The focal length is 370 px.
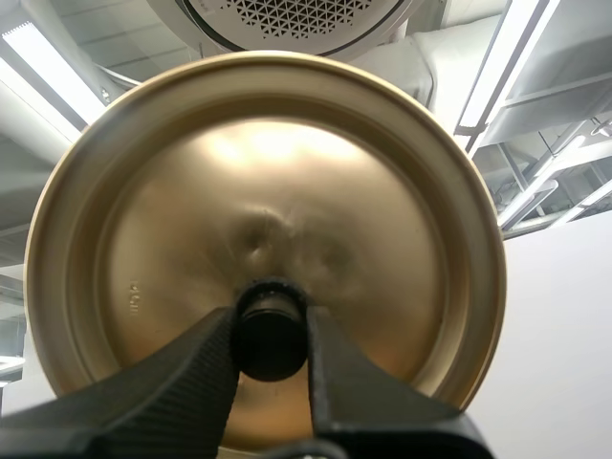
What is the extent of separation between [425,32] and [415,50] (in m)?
0.22

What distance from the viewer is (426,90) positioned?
7.340 feet

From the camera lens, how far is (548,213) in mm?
5326

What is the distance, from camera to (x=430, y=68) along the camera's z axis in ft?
7.20

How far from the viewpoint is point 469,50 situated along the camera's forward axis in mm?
2239

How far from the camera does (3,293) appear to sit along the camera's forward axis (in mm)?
4008

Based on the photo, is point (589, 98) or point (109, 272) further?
point (589, 98)

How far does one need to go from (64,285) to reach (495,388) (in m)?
0.51

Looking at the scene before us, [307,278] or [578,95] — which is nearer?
[307,278]

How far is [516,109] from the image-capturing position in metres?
2.58

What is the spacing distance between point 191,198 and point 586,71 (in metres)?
3.10

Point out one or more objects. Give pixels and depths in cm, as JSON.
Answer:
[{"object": "round gold metal lid", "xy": [278, 183], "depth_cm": 14.1}]

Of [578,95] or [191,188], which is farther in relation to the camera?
[578,95]

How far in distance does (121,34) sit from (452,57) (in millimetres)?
2134

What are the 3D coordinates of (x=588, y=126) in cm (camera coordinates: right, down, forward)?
(250.1, -92.6, 333.8)

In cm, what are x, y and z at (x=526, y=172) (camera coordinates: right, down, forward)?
(271.4, -71.4, 469.4)

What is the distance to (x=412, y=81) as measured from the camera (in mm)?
2165

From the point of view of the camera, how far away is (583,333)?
19.25 inches
